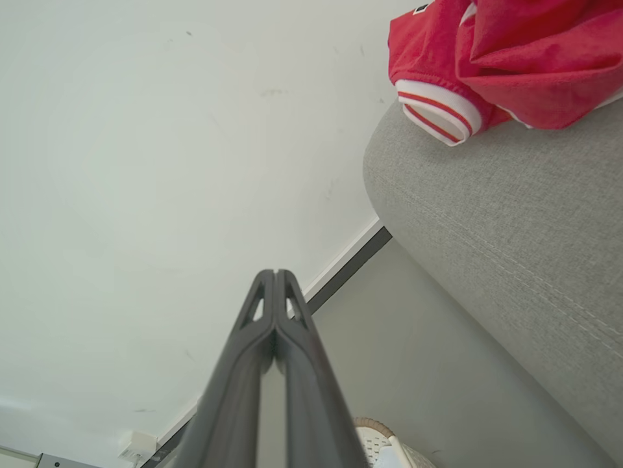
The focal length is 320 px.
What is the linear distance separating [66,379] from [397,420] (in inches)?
32.49

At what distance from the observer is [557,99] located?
0.185 metres

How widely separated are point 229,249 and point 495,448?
1.899ft

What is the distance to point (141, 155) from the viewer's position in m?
0.581

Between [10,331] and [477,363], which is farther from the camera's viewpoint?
[10,331]

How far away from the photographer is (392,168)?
36.8cm

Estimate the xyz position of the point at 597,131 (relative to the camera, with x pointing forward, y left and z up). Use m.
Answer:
(0.189, -0.159, 0.057)

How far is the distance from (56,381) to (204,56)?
2.855ft

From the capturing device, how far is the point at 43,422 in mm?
777

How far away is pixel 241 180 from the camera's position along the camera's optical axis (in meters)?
0.647

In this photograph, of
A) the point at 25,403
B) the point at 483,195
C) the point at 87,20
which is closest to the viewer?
the point at 483,195

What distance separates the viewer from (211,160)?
61.7 cm

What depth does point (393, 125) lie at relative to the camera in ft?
1.292

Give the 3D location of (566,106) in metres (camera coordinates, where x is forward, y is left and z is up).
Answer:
(0.188, -0.140, 0.070)

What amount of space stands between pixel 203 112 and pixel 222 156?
0.084 m

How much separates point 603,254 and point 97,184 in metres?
0.705

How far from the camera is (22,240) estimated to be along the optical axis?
1.907 ft

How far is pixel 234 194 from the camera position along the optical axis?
2.154ft

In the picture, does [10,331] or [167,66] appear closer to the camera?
[167,66]

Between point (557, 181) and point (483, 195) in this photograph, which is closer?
point (557, 181)

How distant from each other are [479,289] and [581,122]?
124mm

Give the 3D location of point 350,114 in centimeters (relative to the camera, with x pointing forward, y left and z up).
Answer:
(65.1, -7.3, 23.3)

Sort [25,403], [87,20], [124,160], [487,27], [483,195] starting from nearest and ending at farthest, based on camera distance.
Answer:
[487,27] < [483,195] < [87,20] < [124,160] < [25,403]
